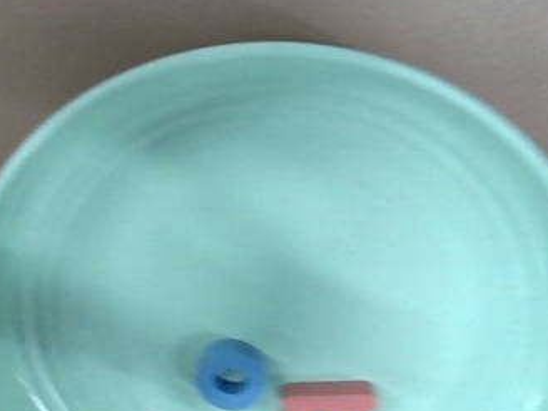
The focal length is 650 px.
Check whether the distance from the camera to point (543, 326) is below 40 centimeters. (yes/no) yes
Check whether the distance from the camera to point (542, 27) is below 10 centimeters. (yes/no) no
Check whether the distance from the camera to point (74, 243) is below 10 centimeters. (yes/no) no
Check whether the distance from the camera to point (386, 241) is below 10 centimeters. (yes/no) no
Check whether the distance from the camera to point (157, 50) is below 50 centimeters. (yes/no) yes
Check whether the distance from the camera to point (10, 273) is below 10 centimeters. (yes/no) no
